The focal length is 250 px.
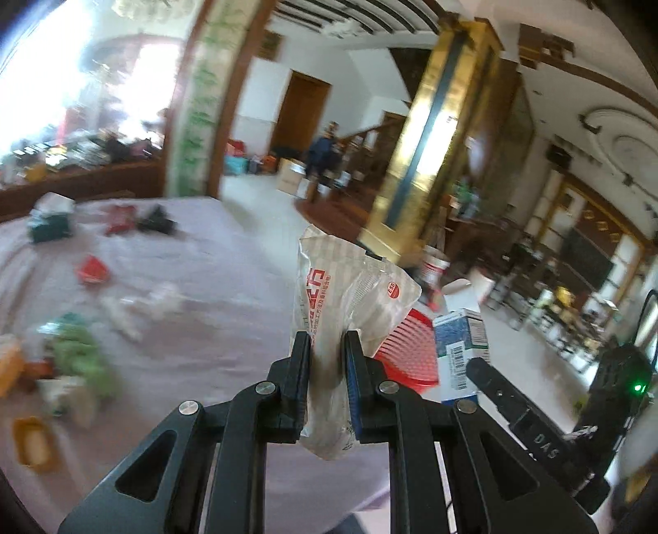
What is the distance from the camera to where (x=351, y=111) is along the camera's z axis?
4.817 m

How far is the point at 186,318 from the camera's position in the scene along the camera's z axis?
35.4 centimetres

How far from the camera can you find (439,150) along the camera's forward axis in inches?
63.20

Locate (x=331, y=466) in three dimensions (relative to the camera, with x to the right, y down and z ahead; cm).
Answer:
(0.5, 22.1, 22.7)

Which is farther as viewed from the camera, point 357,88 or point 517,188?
point 357,88

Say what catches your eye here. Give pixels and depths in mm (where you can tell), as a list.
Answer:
- pale pink cloth [205, 287]: 427 mm
- crumpled clear plastic wrapper [349, 287]
- dark green box [49, 226]
- red wrapper [93, 268]

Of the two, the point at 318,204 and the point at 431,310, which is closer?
the point at 431,310

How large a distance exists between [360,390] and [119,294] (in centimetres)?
45.8

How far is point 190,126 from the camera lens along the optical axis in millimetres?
840

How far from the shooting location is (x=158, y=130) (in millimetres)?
730

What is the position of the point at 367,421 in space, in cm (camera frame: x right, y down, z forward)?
(1.1, 4.2, 6.2)

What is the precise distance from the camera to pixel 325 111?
4539 millimetres

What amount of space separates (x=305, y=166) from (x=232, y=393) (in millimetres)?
3085

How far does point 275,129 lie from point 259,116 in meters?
0.453

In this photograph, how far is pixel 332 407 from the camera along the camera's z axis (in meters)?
0.094

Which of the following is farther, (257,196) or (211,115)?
(257,196)

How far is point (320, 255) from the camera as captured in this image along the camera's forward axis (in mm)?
108

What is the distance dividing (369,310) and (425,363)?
464mm
